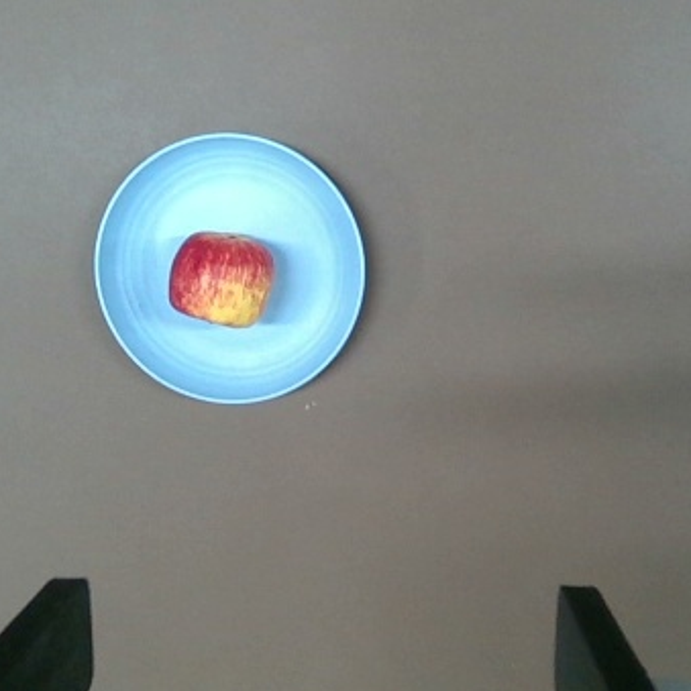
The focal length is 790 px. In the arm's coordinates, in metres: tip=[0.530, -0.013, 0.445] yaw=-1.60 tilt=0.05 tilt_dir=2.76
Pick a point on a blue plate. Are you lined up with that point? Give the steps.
Blue plate: pixel (308, 314)
Where the gripper would land: (372, 336)
Gap right in the image ≈ -0.048 m
Gap up in the image ≈ 0.019 m
Image right, in the arm's axes = (cos(yaw), sin(yaw)) = (cos(-1.60), sin(-1.60)) = (-0.029, -1.000)
Image up, in the arm's axes = (-sin(yaw), cos(yaw)) = (1.000, -0.029)
Move = gap right × image right + gap up × image up = -0.048 × (-0.029, -1.000) + 0.019 × (1.000, -0.029) = (0.020, 0.047) m
New position = tip + move = (0.530, -0.013) + (0.020, 0.047) = (0.550, 0.034) m
Length of the move = √(0.020² + 0.047²) = 0.051 m
Lined up (within 0.02 m)? 0.051 ≥ 0.02, so no
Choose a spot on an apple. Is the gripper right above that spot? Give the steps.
Apple: pixel (221, 278)
Where the gripper would land: (372, 336)
Gap right in the image ≈ -0.099 m
Gap up in the image ≈ 0.052 m
Image right, in the arm's axes = (cos(yaw), sin(yaw)) = (cos(-1.60), sin(-1.60)) = (-0.029, -1.000)
Image up, in the arm's axes = (-sin(yaw), cos(yaw)) = (1.000, -0.029)
Move = gap right × image right + gap up × image up = -0.099 × (-0.029, -1.000) + 0.052 × (1.000, -0.029) = (0.055, 0.097) m
New position = tip + move = (0.530, -0.013) + (0.055, 0.097) = (0.585, 0.084) m
Length of the move = √(0.055² + 0.097²) = 0.112 m
Lined up (within 0.02 m)? 0.112 ≥ 0.02, so no
